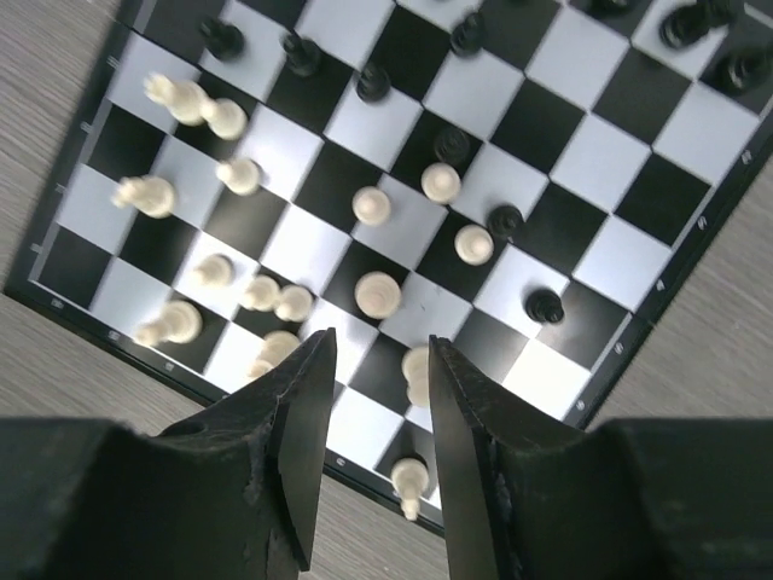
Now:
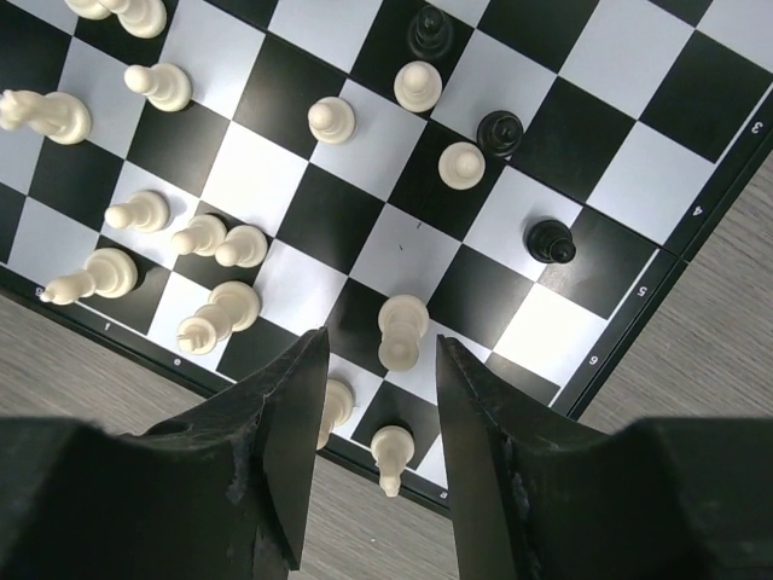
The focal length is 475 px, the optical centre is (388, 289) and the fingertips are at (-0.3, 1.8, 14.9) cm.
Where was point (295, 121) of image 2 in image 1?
[341, 205]
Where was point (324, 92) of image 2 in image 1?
[365, 184]
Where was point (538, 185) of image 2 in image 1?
[534, 261]
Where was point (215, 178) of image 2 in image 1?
[274, 247]
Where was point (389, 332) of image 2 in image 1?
[412, 379]
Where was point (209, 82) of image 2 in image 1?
[274, 173]
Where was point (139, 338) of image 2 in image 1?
[196, 378]
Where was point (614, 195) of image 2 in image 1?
[595, 272]
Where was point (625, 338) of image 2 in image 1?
[606, 387]
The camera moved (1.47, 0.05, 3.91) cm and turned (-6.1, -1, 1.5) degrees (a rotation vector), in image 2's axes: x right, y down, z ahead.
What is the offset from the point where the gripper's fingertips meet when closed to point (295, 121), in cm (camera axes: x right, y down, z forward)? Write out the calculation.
In image 1: (341, 205)
Lens distortion: small
Without the rotation = (341, 205) rotated by (6.1, 1, -1.5) degrees = (345, 153)
Parallax in x = 345 - 295 = 50 px
Pixels from centre = 345 - 388 = -43 px
Depth = (focal length * move right - pixels from centre * move ahead) / parallax = (475 * 1.47 - (-43) * 3.91) / 50 = (698.25 - (-168.13)) / 50 = 866.38 / 50 = 17.3 cm
Right of the camera = (x - centre x) * depth / focal length = (295 - 388) * 17.3 / 475 = -3.4 cm
Down from the camera = (y - centre y) * depth / focal length = (121 - 289) * 17.3 / 475 = -6.1 cm
Offset = (right, down, depth) - fingertips = (-3.4, -6.1, 17.3) - (-0.3, 1.8, 14.9) = (-3.1, -7.9, 2.4) cm
Between the fingers? no
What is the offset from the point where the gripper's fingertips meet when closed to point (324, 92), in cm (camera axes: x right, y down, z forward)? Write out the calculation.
In image 1: (365, 184)
Lens distortion: small
Without the rotation = (365, 184) rotated by (6.1, 1, -1.5) degrees = (369, 130)
Parallax in x = 369 - 324 = 45 px
Pixels from centre = 369 - 388 = -19 px
Depth = (focal length * move right - pixels from centre * move ahead) / parallax = (475 * 1.47 - (-19) * 3.91) / 45 = (698.25 - (-74.29)) / 45 = 772.54 / 45 = 17.2 cm
Right of the camera = (x - centre x) * depth / focal length = (324 - 388) * 17.2 / 475 = -2.3 cm
Down from the camera = (y - centre y) * depth / focal length = (92 - 289) * 17.2 / 475 = -7.1 cm
Offset = (right, down, depth) - fingertips = (-2.3, -7.1, 17.2) - (-0.3, 1.8, 14.9) = (-2.0, -8.9, 2.3) cm
Between the fingers? no
